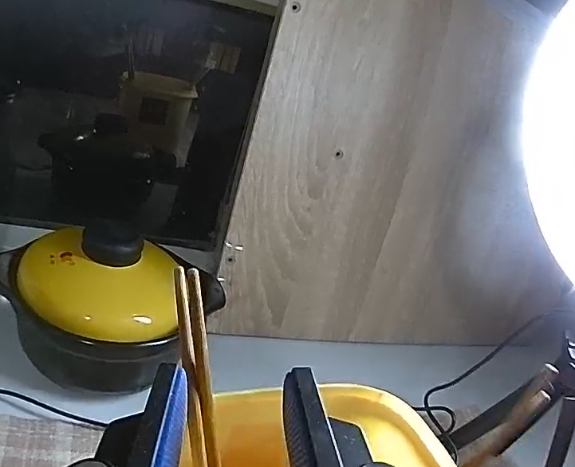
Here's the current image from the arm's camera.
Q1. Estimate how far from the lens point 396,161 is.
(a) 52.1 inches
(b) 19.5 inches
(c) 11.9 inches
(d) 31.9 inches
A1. (b)

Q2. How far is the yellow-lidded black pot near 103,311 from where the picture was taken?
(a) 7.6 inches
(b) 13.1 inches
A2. (b)

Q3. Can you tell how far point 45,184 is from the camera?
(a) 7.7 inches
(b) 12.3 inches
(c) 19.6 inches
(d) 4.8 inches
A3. (c)

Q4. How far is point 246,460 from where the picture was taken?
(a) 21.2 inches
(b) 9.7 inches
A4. (b)

